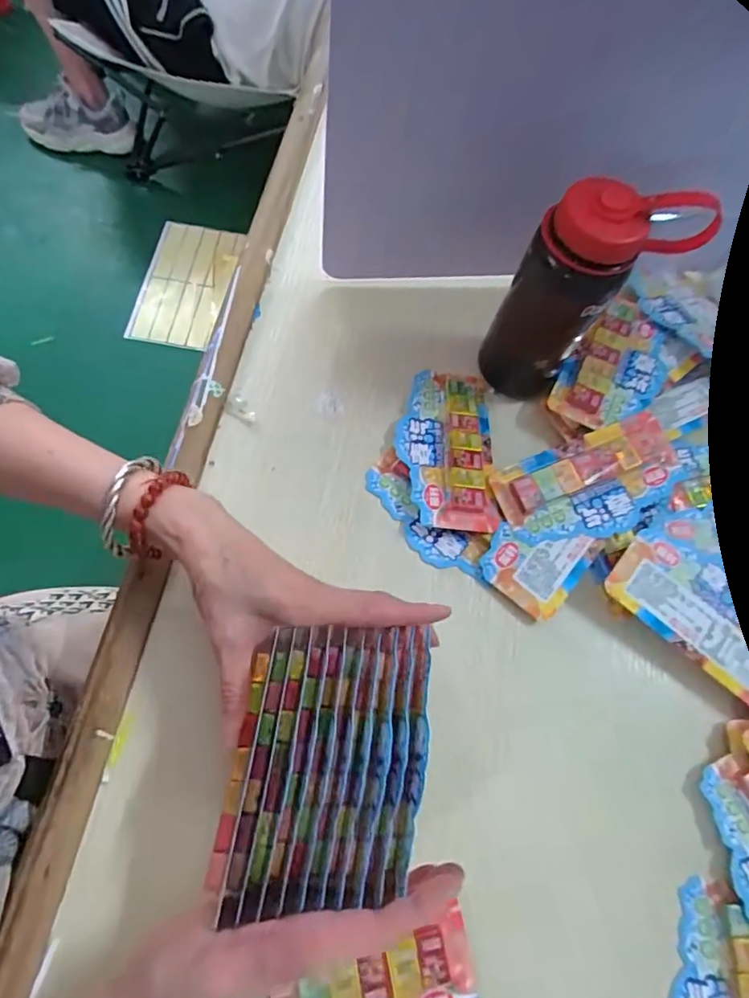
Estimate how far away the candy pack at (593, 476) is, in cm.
41.2
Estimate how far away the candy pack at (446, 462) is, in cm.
42.9
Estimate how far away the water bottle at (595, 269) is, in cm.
38.3
